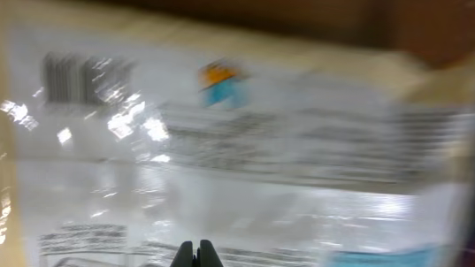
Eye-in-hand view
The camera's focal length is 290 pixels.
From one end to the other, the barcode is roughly 33 millimeters.
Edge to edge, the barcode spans 18 millimeters.
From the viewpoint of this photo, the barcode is 116 millimeters away.
